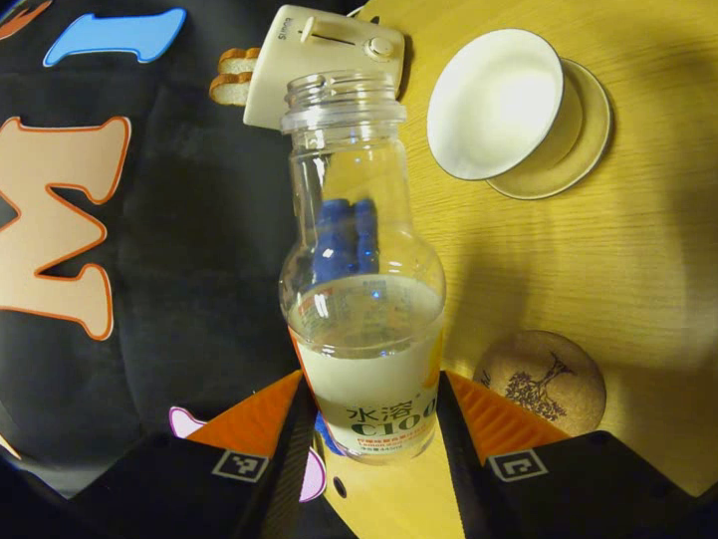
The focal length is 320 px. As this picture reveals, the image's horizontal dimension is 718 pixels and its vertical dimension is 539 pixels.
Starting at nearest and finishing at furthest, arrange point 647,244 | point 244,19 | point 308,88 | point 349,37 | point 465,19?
point 308,88 → point 647,244 → point 465,19 → point 349,37 → point 244,19

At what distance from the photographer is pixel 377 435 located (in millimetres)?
111

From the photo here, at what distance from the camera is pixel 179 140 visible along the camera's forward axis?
0.408m

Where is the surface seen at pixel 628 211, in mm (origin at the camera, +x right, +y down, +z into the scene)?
(126, -28, 107)

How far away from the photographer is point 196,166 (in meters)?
0.421

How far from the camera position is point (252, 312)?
0.474 meters

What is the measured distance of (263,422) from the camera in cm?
9.7

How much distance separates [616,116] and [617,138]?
15mm

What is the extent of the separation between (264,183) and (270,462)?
18.47 inches

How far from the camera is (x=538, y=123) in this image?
12.9 centimetres

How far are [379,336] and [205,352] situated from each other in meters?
0.443

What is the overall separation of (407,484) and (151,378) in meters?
0.399

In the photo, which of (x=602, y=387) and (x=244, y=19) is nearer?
(x=602, y=387)

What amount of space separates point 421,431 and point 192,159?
0.491m

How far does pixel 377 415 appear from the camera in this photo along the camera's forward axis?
0.105m

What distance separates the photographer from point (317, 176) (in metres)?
0.084

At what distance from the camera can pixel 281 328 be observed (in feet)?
1.630

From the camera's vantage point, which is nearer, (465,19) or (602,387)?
(602,387)

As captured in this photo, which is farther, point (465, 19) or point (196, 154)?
point (196, 154)

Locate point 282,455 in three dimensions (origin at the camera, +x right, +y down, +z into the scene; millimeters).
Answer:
(-24, 63, 78)

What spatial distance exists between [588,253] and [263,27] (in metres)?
0.573

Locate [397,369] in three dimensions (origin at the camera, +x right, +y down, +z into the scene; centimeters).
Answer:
(1.2, 3.6, 9.6)

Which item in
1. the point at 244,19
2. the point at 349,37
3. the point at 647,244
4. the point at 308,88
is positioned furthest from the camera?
the point at 244,19
